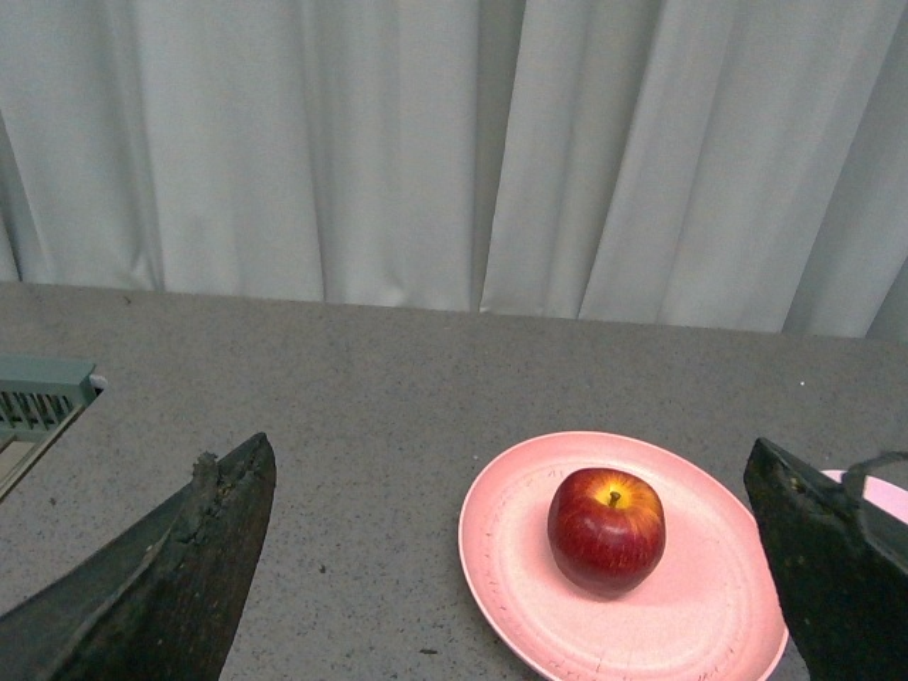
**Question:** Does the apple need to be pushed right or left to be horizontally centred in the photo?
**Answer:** Left.

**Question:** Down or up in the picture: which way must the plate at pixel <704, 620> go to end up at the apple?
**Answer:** Up.

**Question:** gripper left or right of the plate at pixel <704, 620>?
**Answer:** Left.

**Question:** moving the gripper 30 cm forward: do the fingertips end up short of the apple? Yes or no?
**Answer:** No.

